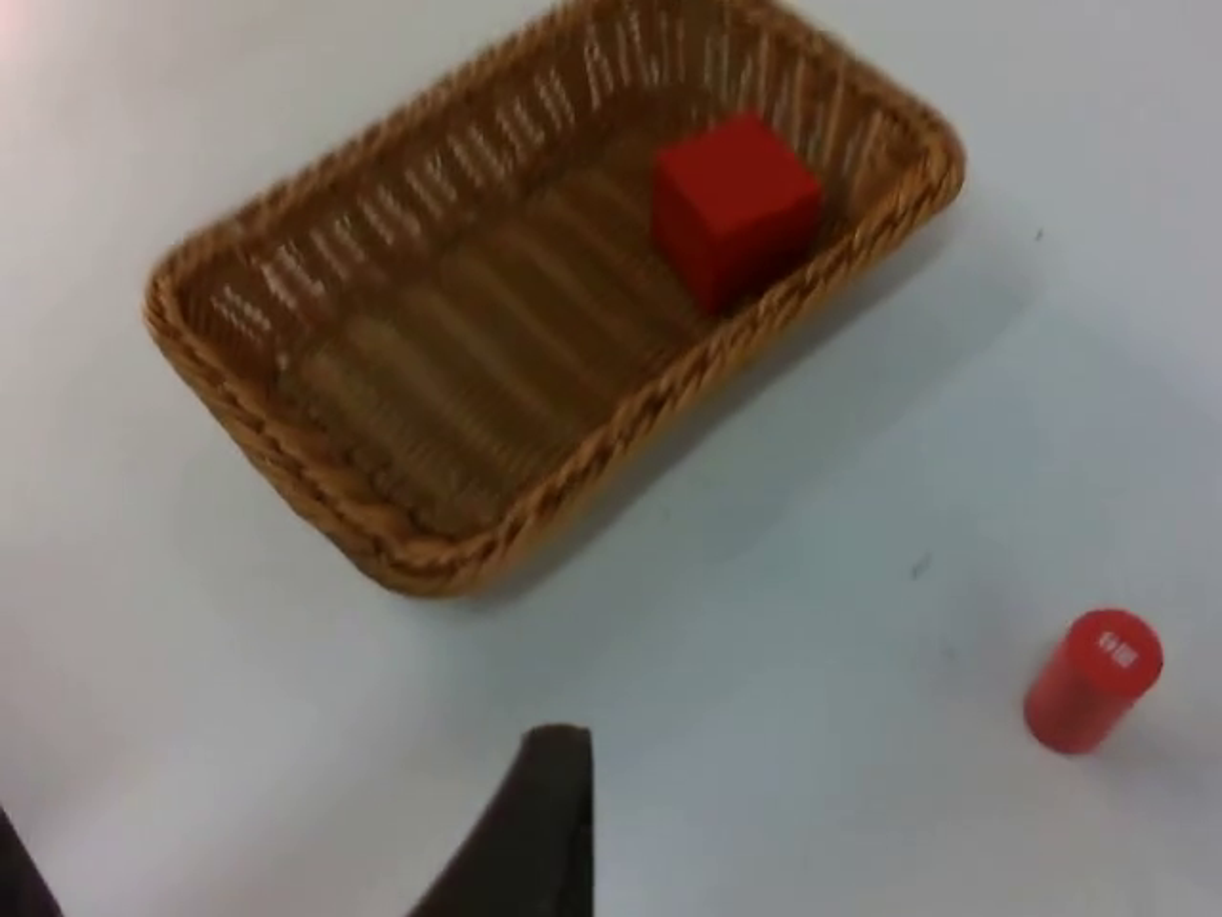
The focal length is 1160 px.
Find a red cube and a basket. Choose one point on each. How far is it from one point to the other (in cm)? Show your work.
Red cube: pixel (736, 199), depth ~ 45.3 cm
Basket: pixel (440, 333), depth ~ 49.8 cm
Offset across the image ~ 13.0 cm
Depth offset = 49.8 - 45.3 = 4.5 cm
Straight-line distance = sqrt(offset across the image**2 + depth offset**2) = sqrt(13.0**2 + 4.5**2) = 13.8 cm
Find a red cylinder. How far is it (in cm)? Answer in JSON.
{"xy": [1104, 663], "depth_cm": 35.8}
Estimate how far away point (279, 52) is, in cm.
61.2
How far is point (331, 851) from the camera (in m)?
0.40
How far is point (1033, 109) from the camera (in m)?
0.56
